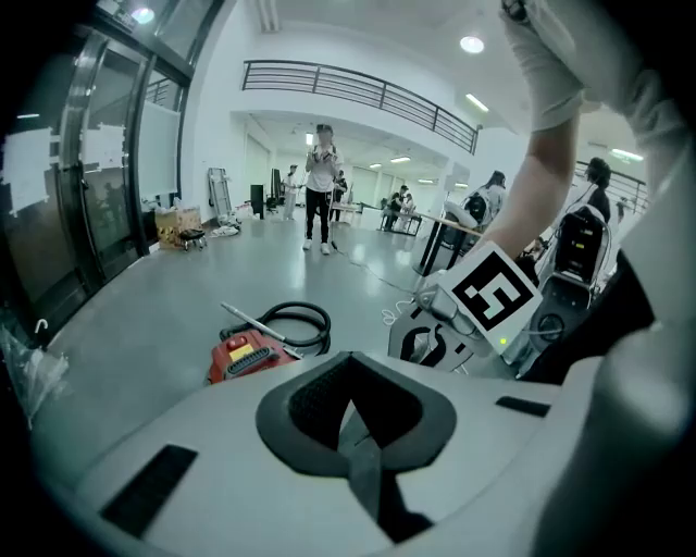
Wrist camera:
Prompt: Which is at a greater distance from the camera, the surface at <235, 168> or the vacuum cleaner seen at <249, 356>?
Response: The surface at <235, 168>

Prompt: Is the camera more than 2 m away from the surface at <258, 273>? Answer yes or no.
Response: No

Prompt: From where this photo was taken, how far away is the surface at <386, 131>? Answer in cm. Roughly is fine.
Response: 291 cm

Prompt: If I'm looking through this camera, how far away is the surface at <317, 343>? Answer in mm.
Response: 887 mm

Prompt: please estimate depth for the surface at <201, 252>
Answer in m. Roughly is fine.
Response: 1.60 m

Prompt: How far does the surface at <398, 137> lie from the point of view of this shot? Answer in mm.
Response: 3085 mm

